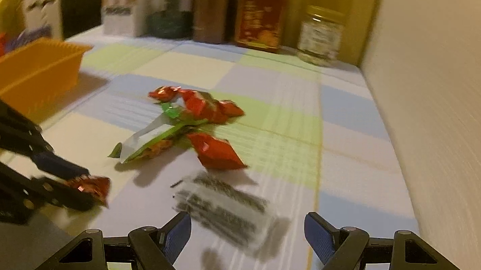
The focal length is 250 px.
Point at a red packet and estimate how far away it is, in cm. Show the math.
Position in the image: (215, 153)
Edges: (201, 162), (228, 142)
Size in the image = sqrt((228 - 201)^2 + (162 - 142)^2) = 34 px
Real size ≈ 3.2 cm
Distance from the camera = focal length * real size / size in the image = 250 * 3.2 / 34 = 23.5 cm
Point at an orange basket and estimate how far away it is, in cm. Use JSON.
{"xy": [37, 72], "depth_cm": 25.6}
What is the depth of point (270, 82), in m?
0.437
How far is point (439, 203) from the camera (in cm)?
19.9
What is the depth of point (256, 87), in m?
0.412
